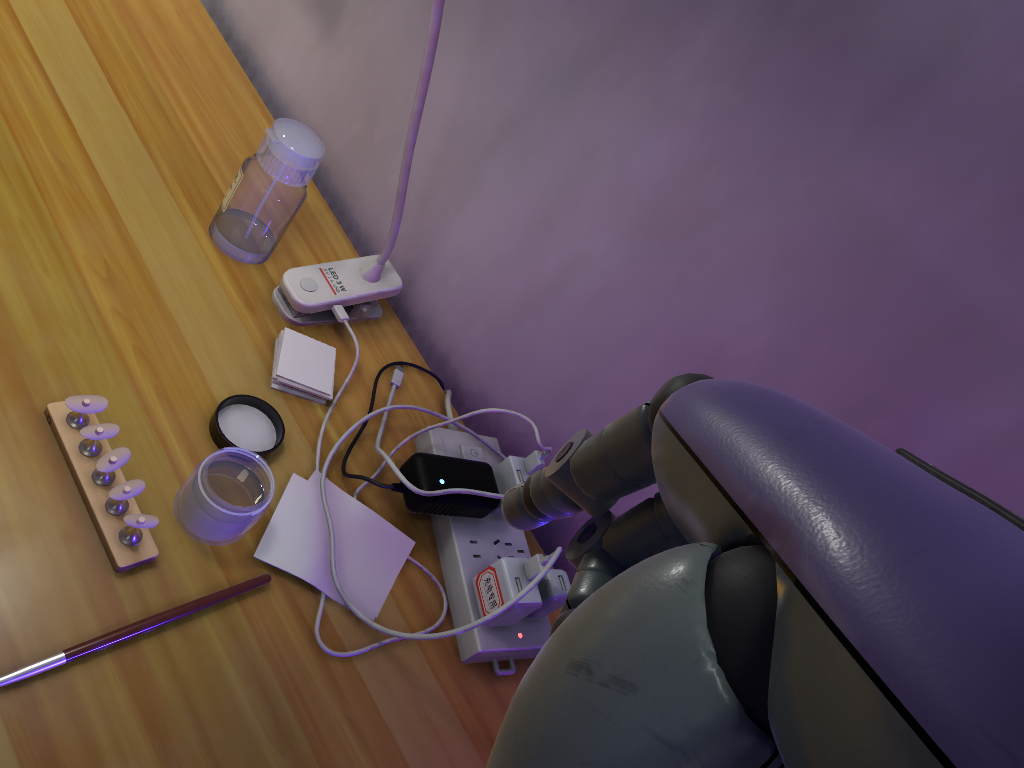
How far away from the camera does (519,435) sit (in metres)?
0.691

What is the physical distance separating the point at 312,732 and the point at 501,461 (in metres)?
0.293

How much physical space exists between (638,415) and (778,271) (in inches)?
17.02

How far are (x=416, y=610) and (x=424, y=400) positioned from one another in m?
0.218

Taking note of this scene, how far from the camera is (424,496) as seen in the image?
21.04 inches

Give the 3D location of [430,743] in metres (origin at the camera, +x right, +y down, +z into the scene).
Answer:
(-0.056, 0.248, 0.478)

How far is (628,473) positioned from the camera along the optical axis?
0.146m

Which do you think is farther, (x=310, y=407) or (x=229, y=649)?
(x=310, y=407)

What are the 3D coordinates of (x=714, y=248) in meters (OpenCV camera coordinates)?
(0.161, -0.107, 0.550)

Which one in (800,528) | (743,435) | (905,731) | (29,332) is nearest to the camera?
(905,731)

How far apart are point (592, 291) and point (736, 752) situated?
0.561 m

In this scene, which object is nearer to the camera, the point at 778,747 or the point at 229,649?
the point at 778,747

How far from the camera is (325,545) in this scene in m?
0.512

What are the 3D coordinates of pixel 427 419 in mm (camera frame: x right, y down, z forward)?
(-82, 34, 671)

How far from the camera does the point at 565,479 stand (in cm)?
16.5

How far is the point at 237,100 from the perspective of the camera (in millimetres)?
785

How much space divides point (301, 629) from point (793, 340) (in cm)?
41.1

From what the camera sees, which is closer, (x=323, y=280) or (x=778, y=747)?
(x=778, y=747)

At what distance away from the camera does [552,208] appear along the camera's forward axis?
632 millimetres

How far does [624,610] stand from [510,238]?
60.5cm

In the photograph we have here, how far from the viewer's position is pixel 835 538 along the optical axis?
0.072 metres

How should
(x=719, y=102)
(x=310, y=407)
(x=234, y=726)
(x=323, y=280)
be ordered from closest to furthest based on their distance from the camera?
(x=234, y=726) → (x=719, y=102) → (x=310, y=407) → (x=323, y=280)

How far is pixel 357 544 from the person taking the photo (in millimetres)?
534
